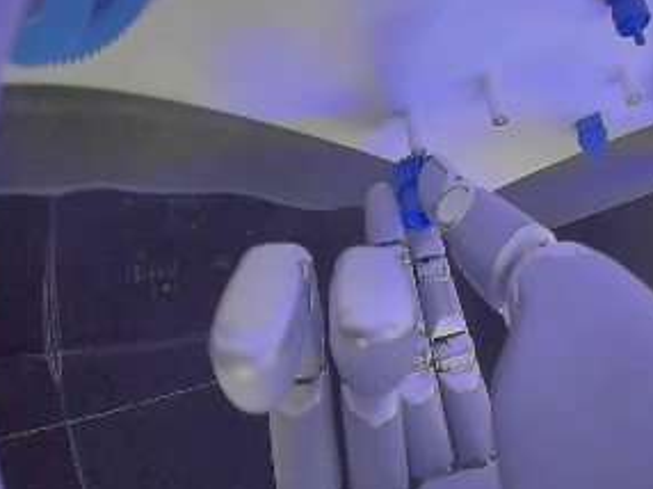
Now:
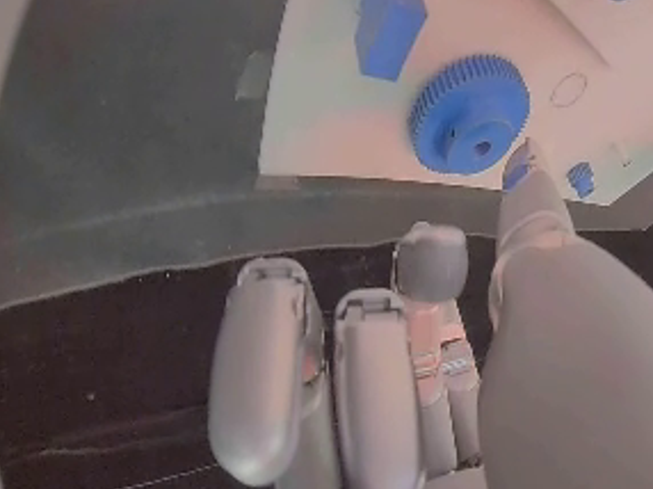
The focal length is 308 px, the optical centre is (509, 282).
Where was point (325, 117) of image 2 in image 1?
out of view
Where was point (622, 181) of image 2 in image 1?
[502, 161]
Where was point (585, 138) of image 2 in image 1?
[416, 38]
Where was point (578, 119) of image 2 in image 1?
out of view
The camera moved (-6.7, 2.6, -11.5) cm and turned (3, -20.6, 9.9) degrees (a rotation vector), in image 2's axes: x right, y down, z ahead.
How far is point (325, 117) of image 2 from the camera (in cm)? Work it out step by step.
Same point in image 1: out of view, so can't triangulate
Depth by eye ~ 10.8 cm
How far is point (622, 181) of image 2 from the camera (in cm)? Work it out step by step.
Same point in image 1: (502, 161)
Lens distortion: too large to triangulate
Depth by eye ~ 34.9 cm
